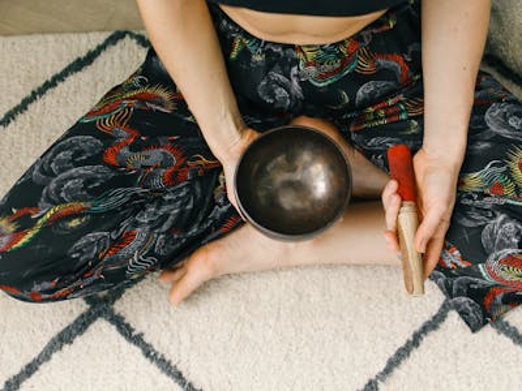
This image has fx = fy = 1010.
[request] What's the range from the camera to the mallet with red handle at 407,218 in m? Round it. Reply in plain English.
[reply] The mallet with red handle at 407,218 sits about 1.2 m away.
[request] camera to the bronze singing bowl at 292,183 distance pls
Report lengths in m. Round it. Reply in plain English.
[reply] 1.2 m or so.
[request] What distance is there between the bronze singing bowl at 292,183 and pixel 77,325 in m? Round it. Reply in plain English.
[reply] My estimate is 0.4 m.
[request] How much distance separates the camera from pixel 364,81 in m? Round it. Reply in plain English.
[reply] It's roughly 1.3 m from the lens.
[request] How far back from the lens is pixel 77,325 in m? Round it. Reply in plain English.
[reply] Looks like 1.4 m.
